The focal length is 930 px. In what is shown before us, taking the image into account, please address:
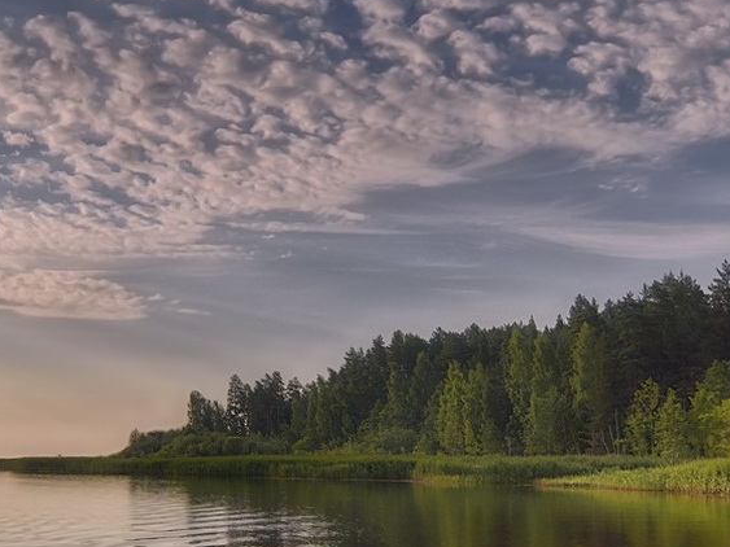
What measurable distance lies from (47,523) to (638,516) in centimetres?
2827

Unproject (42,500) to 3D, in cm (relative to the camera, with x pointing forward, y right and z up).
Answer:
(5165, -1900, -1344)

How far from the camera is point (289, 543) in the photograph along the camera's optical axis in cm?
3029

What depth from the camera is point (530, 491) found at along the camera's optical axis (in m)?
79.9

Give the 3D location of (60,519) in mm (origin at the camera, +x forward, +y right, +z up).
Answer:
(37190, -12887, -10433)

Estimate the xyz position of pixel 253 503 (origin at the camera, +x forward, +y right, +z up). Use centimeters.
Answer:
(5553, -689, -1410)

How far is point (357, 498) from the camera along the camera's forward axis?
213 feet

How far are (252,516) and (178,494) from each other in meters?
24.5

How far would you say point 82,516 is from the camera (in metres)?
39.3

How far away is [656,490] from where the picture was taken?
79.0 metres

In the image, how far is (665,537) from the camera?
116 feet

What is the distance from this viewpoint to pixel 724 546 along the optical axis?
106ft

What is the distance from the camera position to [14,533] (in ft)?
98.6

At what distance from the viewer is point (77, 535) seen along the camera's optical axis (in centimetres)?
3010
